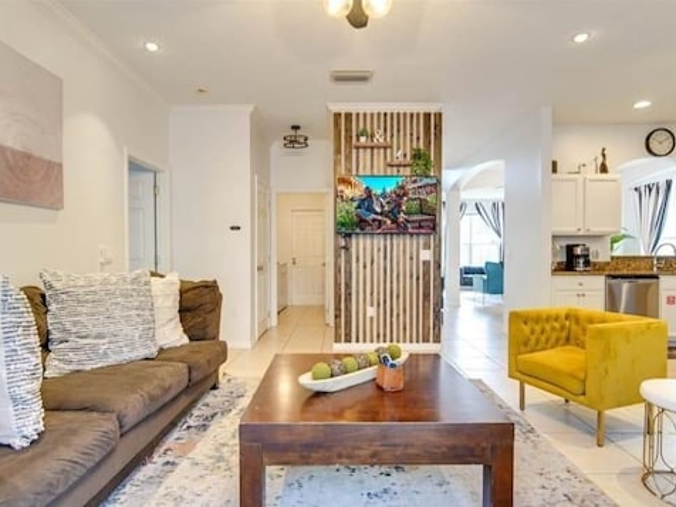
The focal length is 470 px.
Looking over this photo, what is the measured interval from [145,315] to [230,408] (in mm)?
923

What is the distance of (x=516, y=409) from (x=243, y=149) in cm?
375

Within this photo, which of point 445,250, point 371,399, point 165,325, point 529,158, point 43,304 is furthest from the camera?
point 445,250

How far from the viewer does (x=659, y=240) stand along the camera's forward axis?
27.6 feet

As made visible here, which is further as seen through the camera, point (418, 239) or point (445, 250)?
point (445, 250)

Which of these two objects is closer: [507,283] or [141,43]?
[141,43]

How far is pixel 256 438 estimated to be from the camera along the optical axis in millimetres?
1778

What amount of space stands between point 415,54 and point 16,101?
2.81 metres

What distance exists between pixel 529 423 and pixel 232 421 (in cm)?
194

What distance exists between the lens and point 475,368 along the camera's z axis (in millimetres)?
4457

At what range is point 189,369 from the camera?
2.89 meters

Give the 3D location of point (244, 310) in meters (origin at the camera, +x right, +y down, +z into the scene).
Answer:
(-1.06, 0.65, 5.31)

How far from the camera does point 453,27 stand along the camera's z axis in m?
3.31

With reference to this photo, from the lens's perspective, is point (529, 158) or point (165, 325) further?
point (529, 158)

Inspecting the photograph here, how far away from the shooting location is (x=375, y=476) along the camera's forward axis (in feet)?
7.68

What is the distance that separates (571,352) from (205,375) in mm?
2440

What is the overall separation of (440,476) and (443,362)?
633 millimetres

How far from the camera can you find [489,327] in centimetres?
684

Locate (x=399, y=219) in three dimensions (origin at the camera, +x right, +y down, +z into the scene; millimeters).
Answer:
(679, -375, 5162)

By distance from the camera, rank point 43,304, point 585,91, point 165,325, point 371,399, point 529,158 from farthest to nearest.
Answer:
point 529,158, point 585,91, point 165,325, point 43,304, point 371,399

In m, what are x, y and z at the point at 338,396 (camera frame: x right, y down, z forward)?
(0.00, 0.64, 2.10)

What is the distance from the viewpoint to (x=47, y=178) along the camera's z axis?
2963mm

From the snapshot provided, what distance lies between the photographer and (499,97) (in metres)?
4.95
